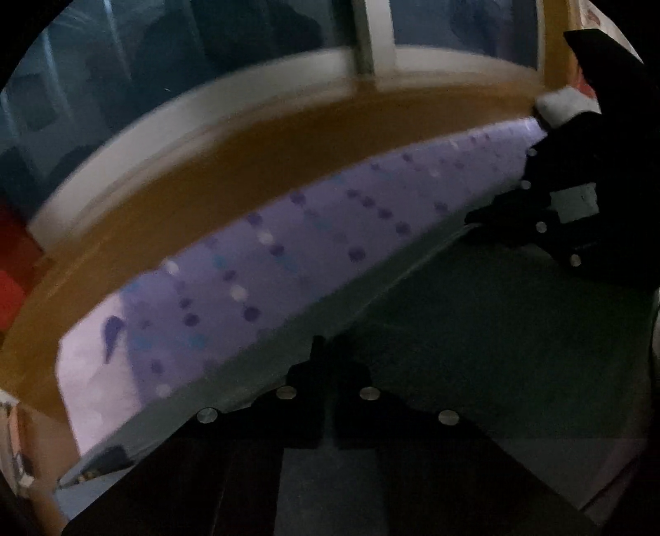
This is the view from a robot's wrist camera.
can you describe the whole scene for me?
a dim view from a gripper camera shows a dark greenish surface with a lilac dotted cloth along its far edge. behind that is a curved-looking brown ledge and a window with a pale frame. black gripper parts with round metal studs show at the bottom and on the right.
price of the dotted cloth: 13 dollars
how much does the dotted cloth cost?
13 dollars
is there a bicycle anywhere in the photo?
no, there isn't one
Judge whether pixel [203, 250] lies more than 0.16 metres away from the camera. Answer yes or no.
yes
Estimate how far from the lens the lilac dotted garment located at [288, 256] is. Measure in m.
0.211
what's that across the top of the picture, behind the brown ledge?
a window with a pale frame
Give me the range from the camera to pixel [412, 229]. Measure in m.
0.212
